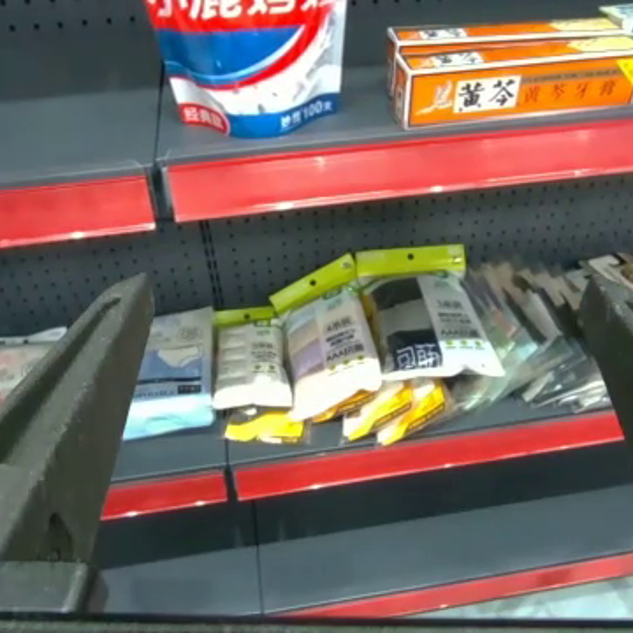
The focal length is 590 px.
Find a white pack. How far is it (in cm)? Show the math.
Position in the image: (254, 385)
Endpoints: (217, 359), (284, 357)
Size in the image = sqrt((284 - 217)^2 + (359 - 357)^2) = 67 px
Actual size ≈ 8.8 cm
Distance from the camera = focal length * actual size / size in the image = 590 * 8.8 / 67 = 77.5 cm
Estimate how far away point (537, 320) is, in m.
0.790
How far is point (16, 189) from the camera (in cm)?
40.5
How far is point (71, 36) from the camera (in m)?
0.611
